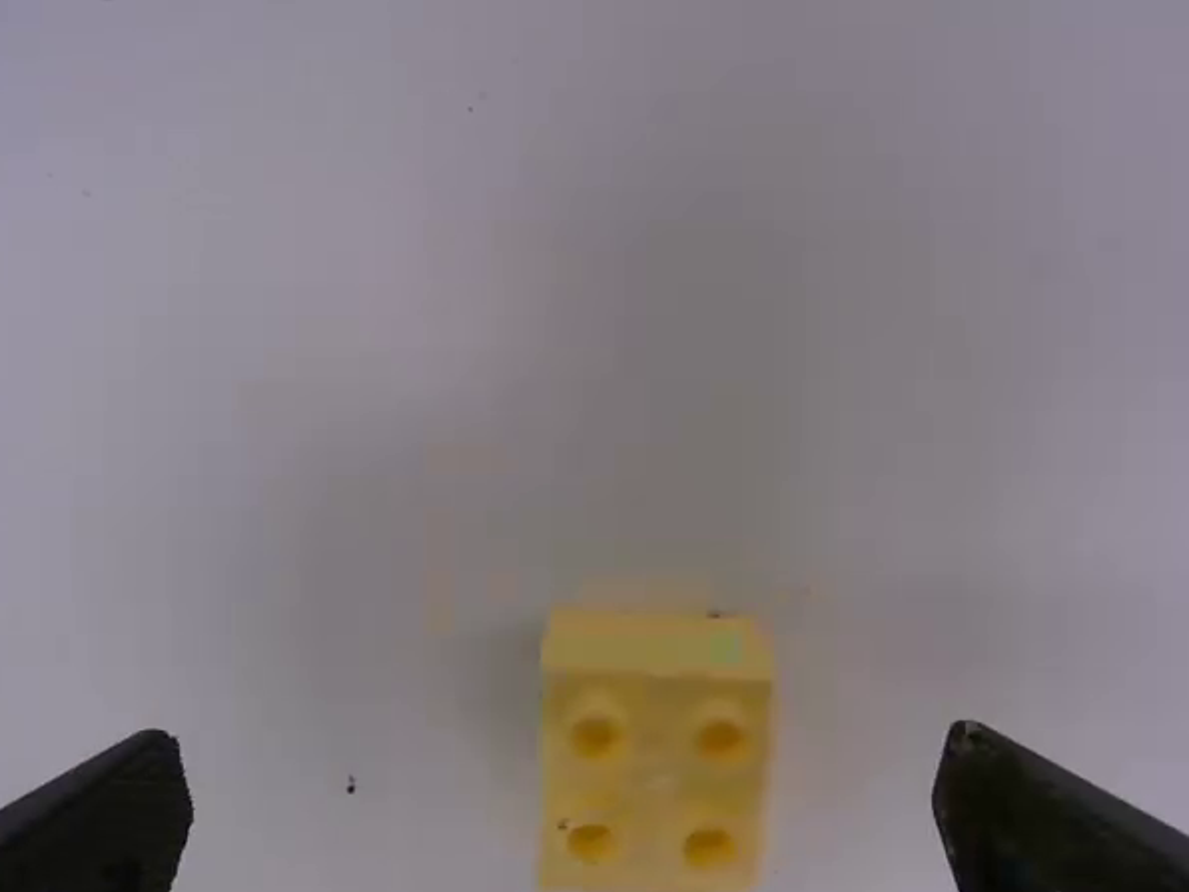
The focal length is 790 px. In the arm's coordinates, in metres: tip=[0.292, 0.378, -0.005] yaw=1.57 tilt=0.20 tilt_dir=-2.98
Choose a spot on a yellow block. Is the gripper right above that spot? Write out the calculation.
Yellow block: at (655, 699)
Going straight down, the gripper lands at: (560, 741)
Offset right in the image ≈ 0.012 m
Offset up in the image ≈ 0.007 m
Image right, in the arm's axes = (cos(yaw), sin(yaw)) = (cos(1.57), sin(1.57)) = (0.001, 1.000)
Image up, in the arm's axes = (-sin(yaw), cos(yaw)) = (-1.000, 0.001)
Move = offset right × image right + offset up × image up = 0.012 × (0.001, 1.000) + 0.007 × (-1.000, 0.001) = (-0.007, 0.012) m
Target = tip + move = (0.292, 0.378) + (-0.007, 0.012) = (0.285, 0.390) m
Distance to move = √((-0.007)² + 0.012²) = 0.014 m
Lined up (within 0.02 m)? 0.014 < 0.02, so yes
